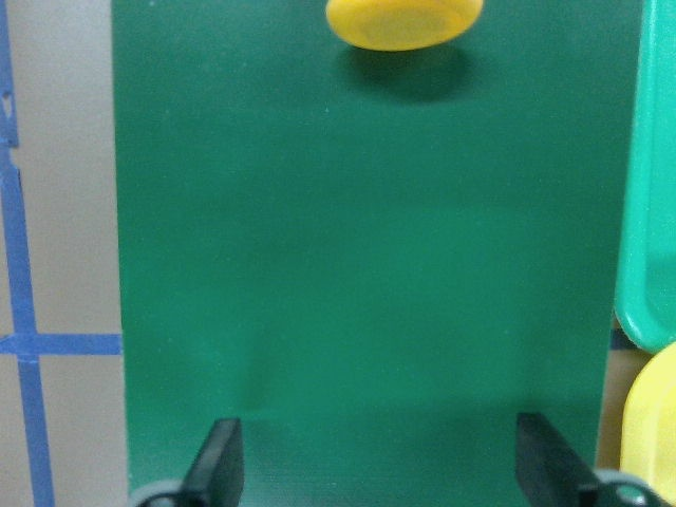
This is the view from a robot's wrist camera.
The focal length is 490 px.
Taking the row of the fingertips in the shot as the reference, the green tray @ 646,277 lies above it.
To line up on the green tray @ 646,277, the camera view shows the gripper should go up.
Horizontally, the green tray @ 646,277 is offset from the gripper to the right.
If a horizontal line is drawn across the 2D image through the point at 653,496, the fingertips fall above it.
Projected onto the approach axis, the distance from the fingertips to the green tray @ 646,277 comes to 0.059 meters.
